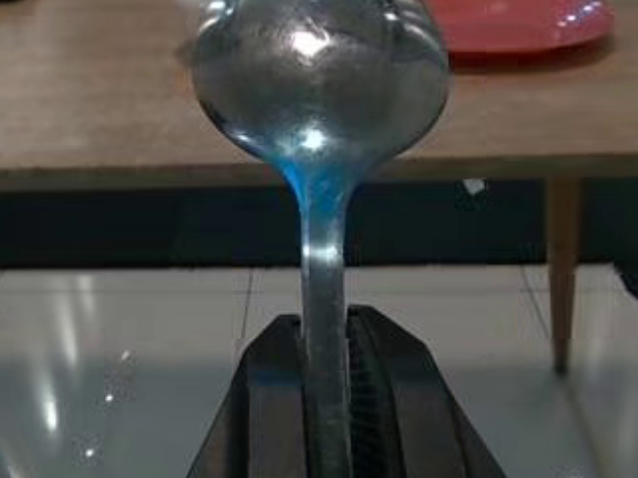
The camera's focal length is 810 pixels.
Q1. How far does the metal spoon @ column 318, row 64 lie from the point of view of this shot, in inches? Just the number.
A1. 4.8

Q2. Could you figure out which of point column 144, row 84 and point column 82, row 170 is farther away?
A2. point column 144, row 84

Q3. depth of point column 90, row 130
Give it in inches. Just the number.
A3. 22.6

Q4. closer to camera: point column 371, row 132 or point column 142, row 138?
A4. point column 371, row 132

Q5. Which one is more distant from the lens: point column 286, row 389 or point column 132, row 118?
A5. point column 132, row 118

